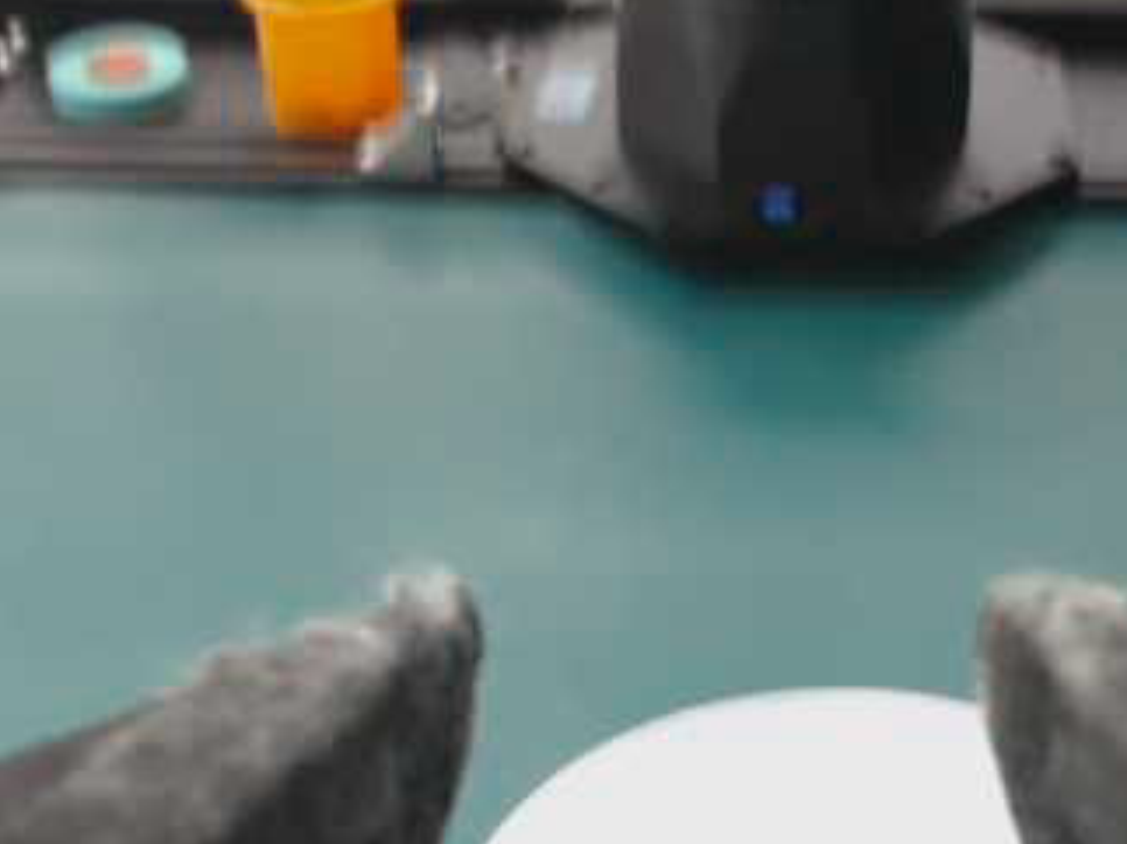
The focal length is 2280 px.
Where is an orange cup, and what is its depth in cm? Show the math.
Pixel: (327, 12)
Opposite edges: (260, 47), (400, 47)
Apparent size = 400 - 260 = 140 px
Actual size ~ 5.0 cm
Depth = focal length * actual size / apparent size = 2280 * 5.0 / 140 = 81.4 cm
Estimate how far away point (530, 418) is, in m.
0.675
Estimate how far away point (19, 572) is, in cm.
60.8
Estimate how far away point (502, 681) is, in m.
0.572
